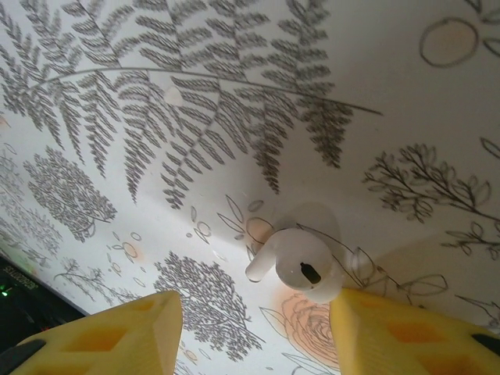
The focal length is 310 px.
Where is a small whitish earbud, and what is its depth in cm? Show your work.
Location: (308, 269)
Edge pixels: (260, 250), (342, 277)
Apparent size = √((342 − 260)² + (277 − 250)²) = 86 px
Actual size ≈ 2.5 cm
Distance from the camera = focal length × actual size / apparent size = 310 × 2.5 / 86 = 9.0 cm
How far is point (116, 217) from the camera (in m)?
0.139
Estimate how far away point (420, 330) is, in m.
0.070
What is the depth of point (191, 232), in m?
0.115
